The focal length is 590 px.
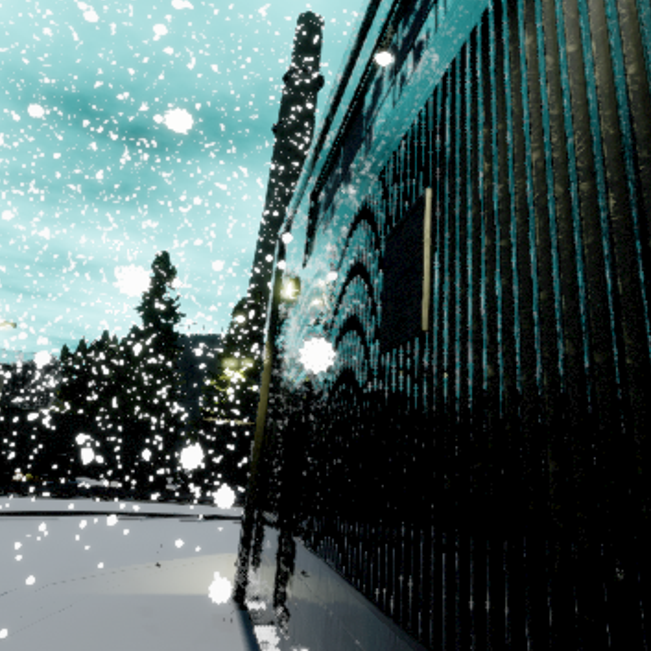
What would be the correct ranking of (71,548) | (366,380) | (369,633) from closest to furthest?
(369,633)
(366,380)
(71,548)

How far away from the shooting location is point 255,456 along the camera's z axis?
13139mm

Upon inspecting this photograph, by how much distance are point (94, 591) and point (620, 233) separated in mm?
12790

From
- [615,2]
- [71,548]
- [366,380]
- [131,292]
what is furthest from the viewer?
[71,548]

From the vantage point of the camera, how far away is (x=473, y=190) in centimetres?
327

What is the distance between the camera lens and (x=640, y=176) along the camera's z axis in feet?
6.23

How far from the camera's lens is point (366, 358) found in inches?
208

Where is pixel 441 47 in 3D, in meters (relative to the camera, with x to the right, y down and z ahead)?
(0.87, -2.07, 4.06)

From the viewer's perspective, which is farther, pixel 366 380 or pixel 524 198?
pixel 366 380

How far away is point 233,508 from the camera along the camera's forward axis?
1427 inches

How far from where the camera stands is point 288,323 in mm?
11490

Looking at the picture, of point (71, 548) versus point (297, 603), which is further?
point (71, 548)

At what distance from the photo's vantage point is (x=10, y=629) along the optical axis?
9436 millimetres

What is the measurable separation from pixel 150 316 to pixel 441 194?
5073 centimetres

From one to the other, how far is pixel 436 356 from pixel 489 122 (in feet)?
4.61

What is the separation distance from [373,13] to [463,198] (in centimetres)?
452

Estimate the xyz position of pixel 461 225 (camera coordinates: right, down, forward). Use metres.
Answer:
(0.80, -0.60, 3.39)

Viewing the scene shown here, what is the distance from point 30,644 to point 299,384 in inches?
196

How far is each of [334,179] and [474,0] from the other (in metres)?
5.69

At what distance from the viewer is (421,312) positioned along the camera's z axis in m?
3.84

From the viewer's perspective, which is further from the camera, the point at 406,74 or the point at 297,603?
the point at 297,603

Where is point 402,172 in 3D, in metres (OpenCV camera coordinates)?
(0.65, -1.29, 4.74)

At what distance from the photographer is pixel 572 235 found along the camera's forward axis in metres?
2.27
